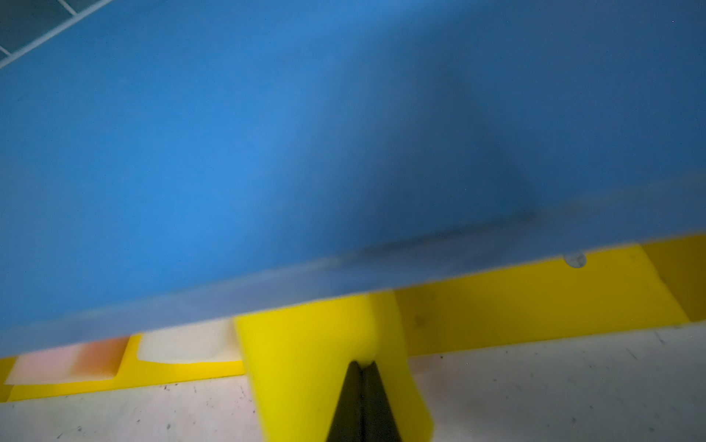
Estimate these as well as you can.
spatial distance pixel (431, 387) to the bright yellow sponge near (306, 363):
81 mm
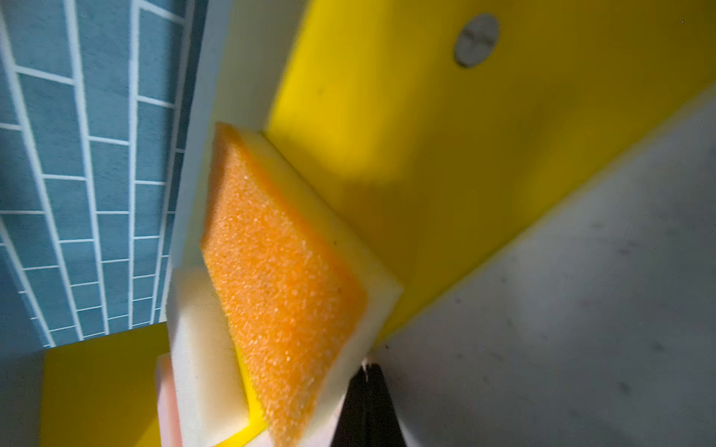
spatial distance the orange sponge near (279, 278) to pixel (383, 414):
52 mm
